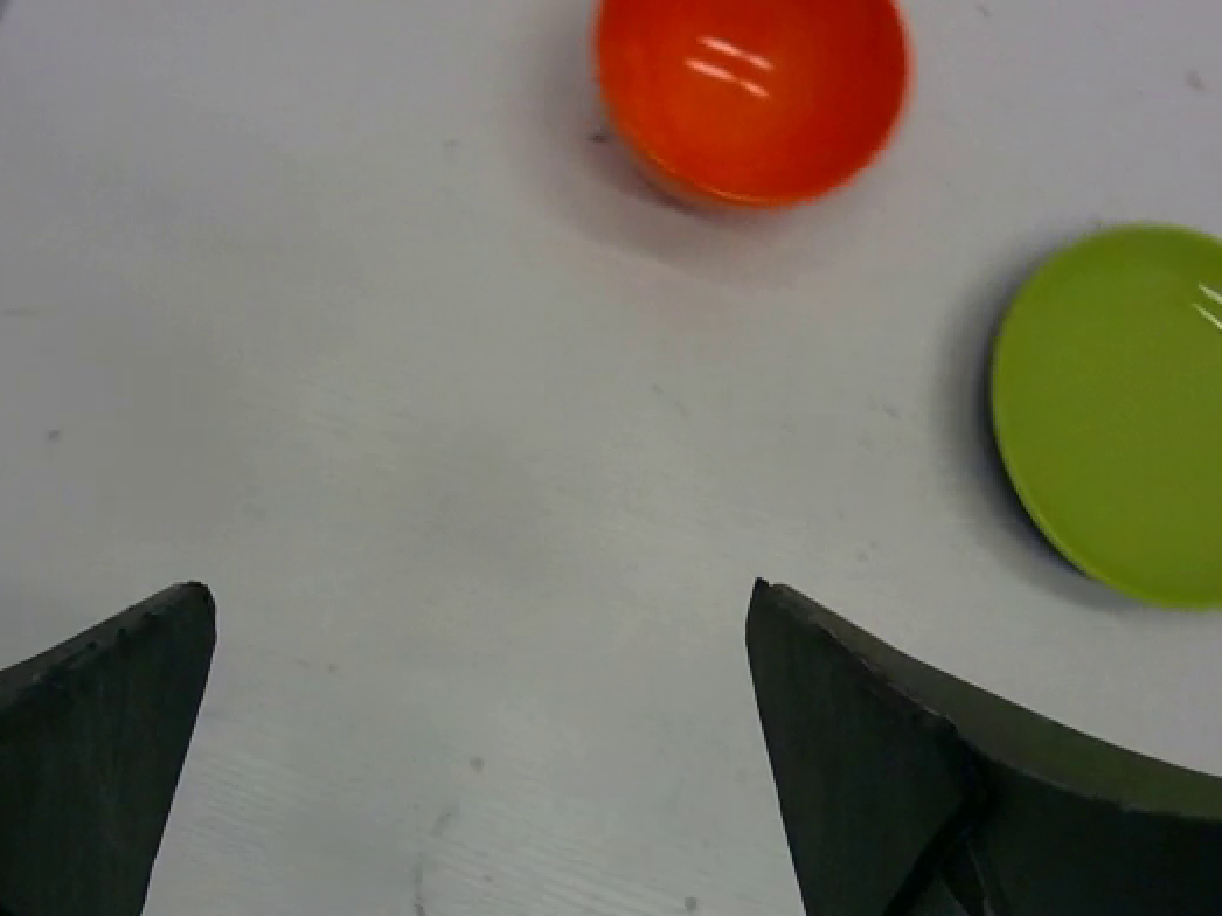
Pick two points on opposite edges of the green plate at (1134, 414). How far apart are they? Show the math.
Real size ≈ 14.2 cm
Edge pixels: (1121, 227), (1121, 590)
Size in the image = 590 - 227 = 363 px
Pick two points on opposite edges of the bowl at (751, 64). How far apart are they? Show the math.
Real size ≈ 11.2 cm
Edge pixels: (594, 66), (910, 66)
Size in the image = 910 - 594 = 316 px
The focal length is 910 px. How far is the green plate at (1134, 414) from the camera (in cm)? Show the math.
Distance = focal length × real size / size in the image = 910 × 14.2 / 363 = 35.6 cm
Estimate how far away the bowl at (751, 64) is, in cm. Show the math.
Distance = focal length × real size / size in the image = 910 × 11.2 / 316 = 32.3 cm
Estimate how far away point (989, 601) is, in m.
0.351
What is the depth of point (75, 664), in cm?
10.7
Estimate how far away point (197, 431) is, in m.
0.330
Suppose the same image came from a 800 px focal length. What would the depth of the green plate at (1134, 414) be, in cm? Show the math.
Distance = focal length × real size / size in the image = 800 × 14.2 / 363 = 31.3 cm
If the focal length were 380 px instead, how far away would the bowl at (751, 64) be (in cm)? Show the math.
Distance = focal length × real size / size in the image = 380 × 11.2 / 316 = 13.5 cm
